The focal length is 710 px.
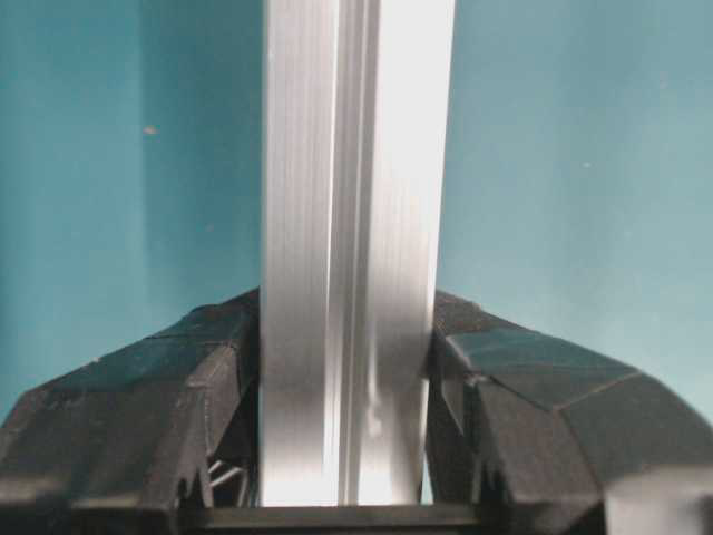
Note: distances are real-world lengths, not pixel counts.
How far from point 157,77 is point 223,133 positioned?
0.031 metres

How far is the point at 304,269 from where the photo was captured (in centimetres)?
11.8

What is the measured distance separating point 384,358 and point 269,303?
22 mm

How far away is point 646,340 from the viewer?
11.09 inches

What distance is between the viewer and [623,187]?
0.268m

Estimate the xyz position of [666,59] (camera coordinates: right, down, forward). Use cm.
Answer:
(11.8, -7.4, 25.7)

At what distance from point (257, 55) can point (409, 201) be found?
0.533ft

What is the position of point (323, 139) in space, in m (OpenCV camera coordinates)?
(-0.003, -0.020, 0.115)

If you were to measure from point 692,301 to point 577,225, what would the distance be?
5.6 cm

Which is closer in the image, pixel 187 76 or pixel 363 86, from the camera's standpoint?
pixel 363 86

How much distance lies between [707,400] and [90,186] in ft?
0.850

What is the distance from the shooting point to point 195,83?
261 millimetres

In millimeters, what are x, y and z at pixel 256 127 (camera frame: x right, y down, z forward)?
(-32, -50, 264)

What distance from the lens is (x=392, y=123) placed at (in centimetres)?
11.4

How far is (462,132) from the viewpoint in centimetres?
26.5

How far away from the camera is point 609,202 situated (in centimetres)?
27.0

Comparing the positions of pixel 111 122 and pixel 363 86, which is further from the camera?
pixel 111 122

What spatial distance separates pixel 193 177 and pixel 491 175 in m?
0.113

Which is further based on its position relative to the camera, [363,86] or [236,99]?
[236,99]

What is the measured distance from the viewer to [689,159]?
26.5 cm

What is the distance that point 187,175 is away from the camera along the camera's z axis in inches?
10.56
